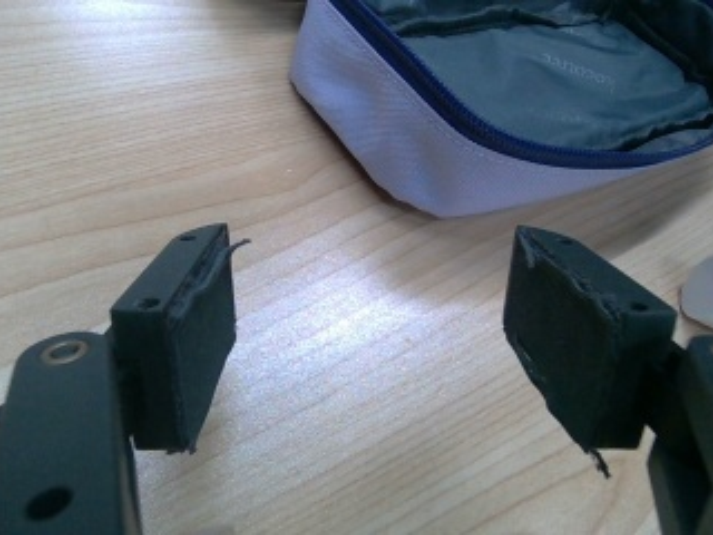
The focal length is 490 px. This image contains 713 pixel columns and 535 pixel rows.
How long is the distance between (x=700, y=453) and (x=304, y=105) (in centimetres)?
16.3

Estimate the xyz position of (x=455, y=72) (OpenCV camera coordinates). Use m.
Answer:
(0.043, -0.085, 0.211)

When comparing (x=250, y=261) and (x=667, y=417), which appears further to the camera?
(x=250, y=261)

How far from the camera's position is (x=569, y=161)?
0.145 meters

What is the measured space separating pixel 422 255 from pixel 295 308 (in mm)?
48

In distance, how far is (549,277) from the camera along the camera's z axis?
0.090 meters

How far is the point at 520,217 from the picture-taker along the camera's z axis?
0.600 ft

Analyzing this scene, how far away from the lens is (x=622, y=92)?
234mm

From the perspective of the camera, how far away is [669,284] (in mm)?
185

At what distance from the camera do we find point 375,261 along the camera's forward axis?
0.510ft

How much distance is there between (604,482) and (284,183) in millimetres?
131

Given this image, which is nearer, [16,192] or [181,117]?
[16,192]

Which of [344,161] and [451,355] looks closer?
[451,355]

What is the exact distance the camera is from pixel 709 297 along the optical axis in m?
0.171

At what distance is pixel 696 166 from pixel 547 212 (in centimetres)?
10.2

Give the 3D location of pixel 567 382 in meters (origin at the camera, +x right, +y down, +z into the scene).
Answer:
(0.037, 0.020, 0.086)

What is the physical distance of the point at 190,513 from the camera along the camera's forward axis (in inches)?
4.19

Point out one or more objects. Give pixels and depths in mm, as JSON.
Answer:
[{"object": "pouch", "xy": [549, 90], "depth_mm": 222}]
